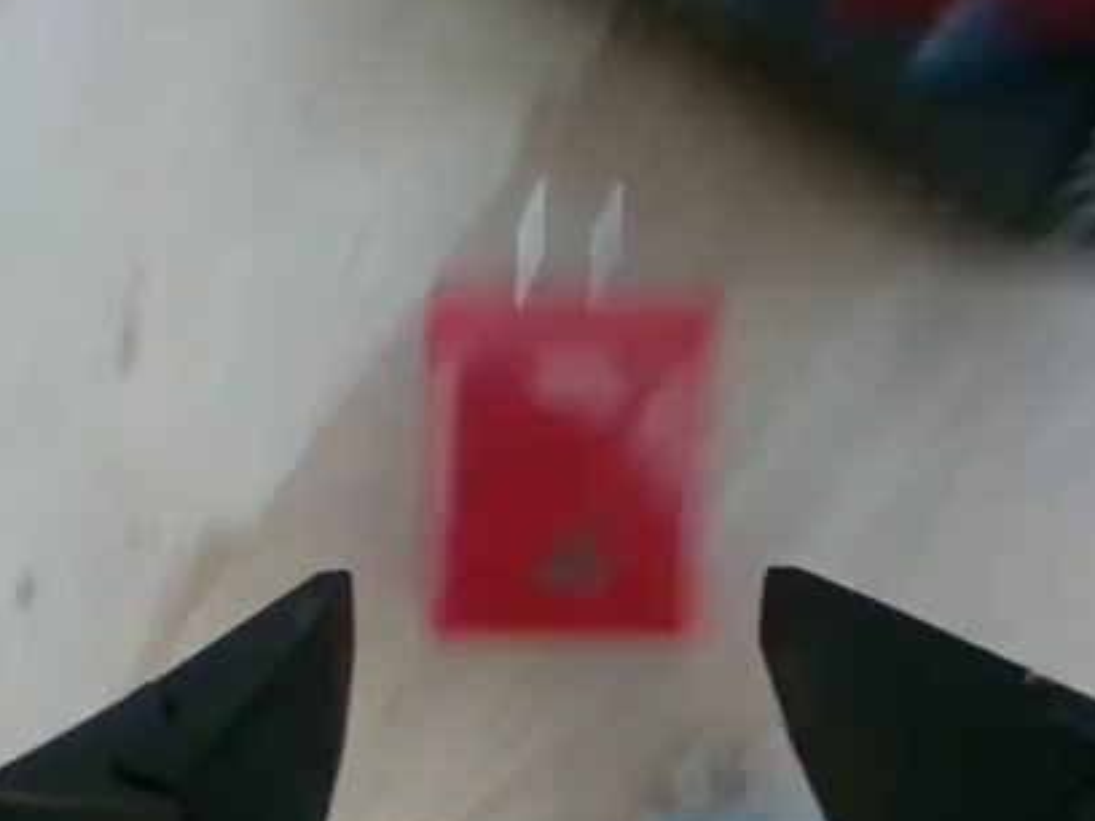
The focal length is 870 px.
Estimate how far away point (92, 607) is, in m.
0.161
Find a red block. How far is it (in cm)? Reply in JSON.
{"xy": [572, 460], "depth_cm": 14.1}
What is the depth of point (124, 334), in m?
0.162
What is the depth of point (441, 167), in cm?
16.7
